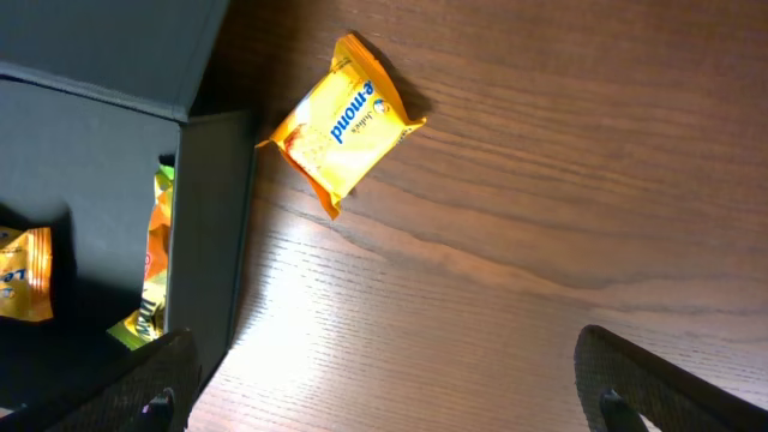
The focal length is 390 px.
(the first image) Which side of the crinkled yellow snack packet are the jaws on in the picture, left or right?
Right
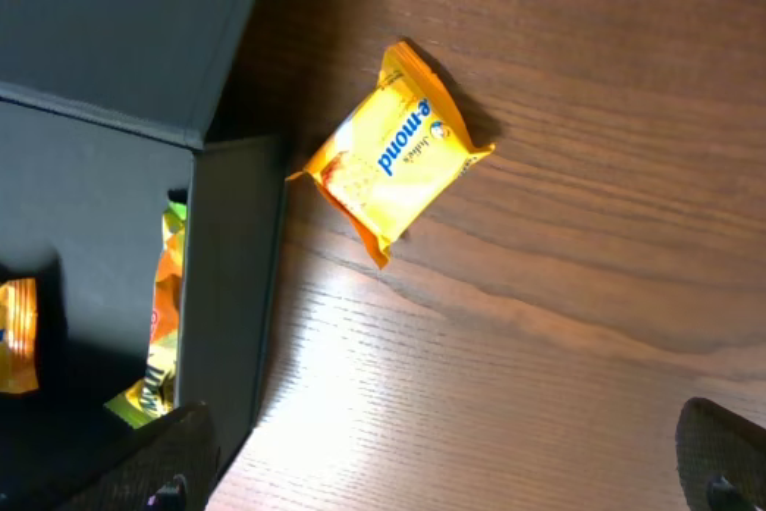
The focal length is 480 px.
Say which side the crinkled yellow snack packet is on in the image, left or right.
Left
